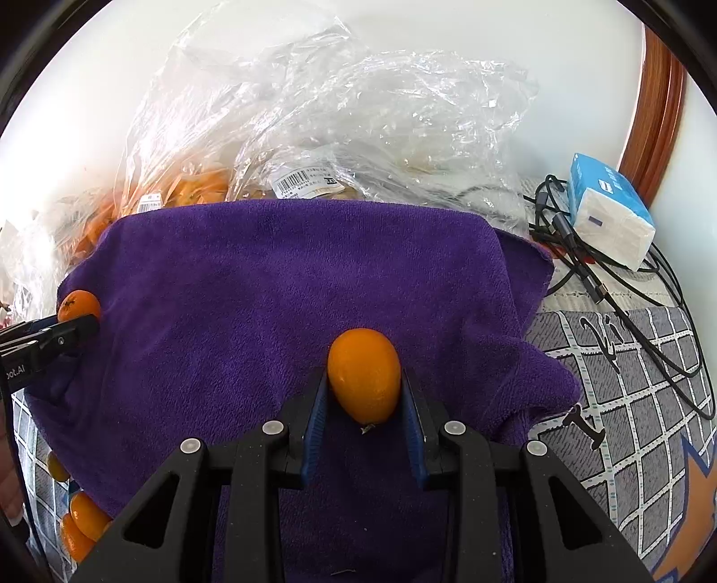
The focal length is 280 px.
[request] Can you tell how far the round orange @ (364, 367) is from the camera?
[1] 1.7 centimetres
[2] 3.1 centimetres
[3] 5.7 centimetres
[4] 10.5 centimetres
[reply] 4
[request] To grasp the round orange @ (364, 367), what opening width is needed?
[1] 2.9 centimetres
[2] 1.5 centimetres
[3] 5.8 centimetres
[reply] 1
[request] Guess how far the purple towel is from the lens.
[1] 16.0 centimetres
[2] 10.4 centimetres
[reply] 1
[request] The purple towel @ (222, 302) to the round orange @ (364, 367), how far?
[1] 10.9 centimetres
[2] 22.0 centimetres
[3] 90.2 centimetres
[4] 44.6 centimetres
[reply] 1
